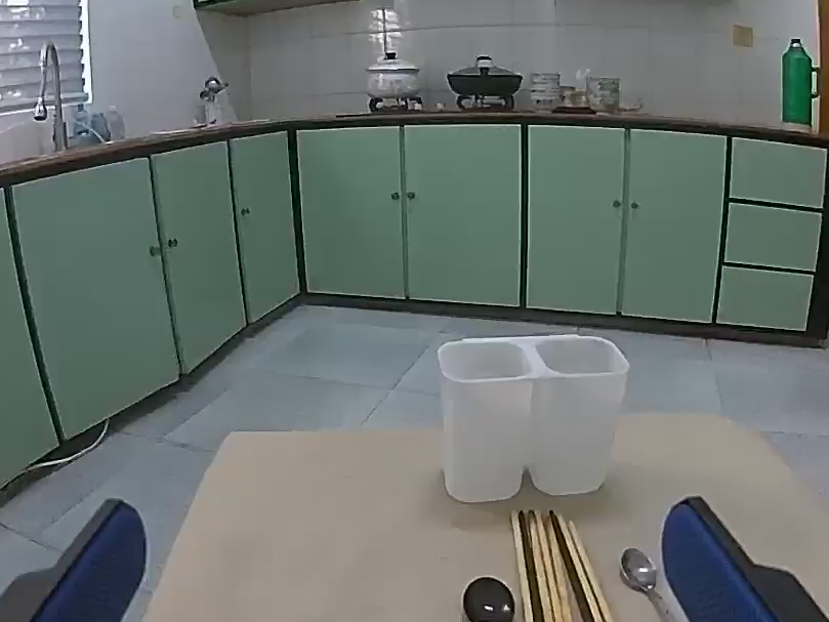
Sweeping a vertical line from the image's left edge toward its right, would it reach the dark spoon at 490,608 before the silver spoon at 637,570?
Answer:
yes
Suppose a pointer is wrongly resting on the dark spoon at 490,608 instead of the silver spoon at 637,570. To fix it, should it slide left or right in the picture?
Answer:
right
